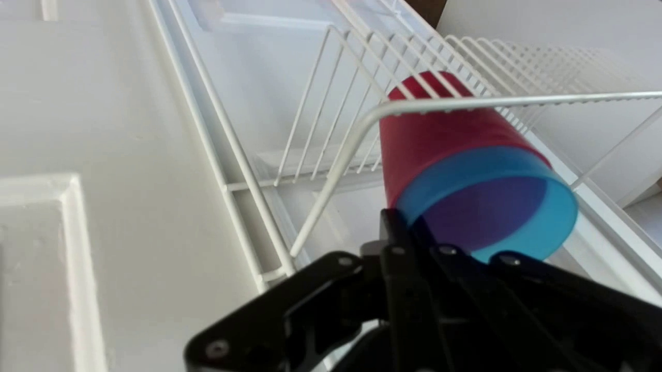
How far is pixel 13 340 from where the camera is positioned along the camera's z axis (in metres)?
0.162

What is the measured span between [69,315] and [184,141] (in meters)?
0.123

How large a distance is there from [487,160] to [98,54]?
0.294 metres

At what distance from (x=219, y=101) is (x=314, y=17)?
0.796ft

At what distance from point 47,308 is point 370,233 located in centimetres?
18.2

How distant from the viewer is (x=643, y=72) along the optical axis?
750 mm

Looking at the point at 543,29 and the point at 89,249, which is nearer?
the point at 89,249

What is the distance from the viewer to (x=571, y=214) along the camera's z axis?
163 millimetres

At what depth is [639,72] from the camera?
2.474 ft

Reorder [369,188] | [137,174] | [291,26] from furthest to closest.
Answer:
1. [291,26]
2. [369,188]
3. [137,174]

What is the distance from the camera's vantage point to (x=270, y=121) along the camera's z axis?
0.987ft

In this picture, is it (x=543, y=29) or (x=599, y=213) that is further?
(x=543, y=29)

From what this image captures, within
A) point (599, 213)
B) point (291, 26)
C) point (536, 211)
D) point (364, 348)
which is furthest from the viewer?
point (291, 26)

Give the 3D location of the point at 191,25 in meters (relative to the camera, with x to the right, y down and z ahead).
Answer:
(-0.133, -0.154, 0.356)

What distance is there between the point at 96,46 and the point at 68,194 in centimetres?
14.7

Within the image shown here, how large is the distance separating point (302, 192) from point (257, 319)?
0.567 ft

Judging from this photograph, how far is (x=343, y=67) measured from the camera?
382 mm

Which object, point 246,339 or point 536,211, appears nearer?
point 246,339

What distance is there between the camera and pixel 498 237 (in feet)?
0.617

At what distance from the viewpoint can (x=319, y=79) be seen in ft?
1.179

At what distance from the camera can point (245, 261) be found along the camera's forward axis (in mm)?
211

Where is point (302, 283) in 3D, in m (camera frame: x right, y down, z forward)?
(-0.009, 0.027, 0.108)

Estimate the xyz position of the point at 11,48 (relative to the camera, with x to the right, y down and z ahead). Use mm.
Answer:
(-229, -99, 269)
